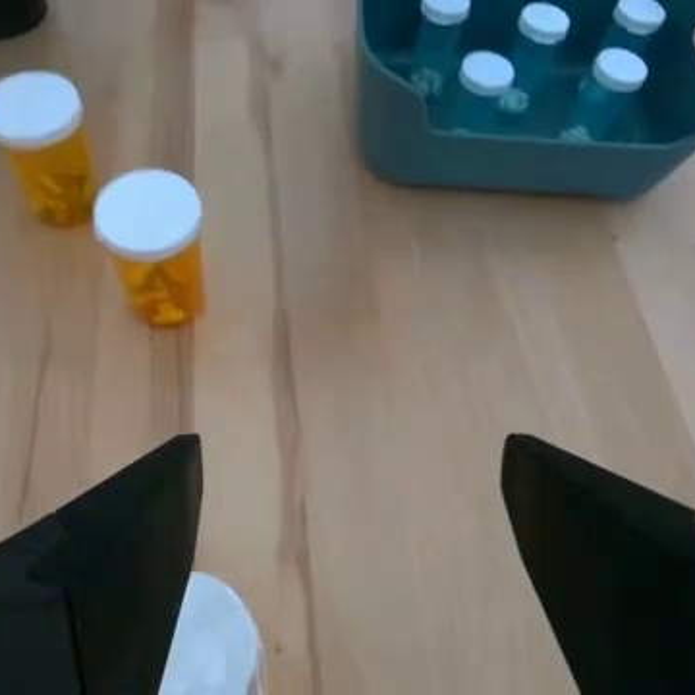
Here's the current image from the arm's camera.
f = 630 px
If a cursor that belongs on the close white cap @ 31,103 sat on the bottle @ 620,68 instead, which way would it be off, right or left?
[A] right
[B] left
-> A
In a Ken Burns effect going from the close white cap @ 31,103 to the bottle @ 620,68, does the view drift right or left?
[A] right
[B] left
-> A
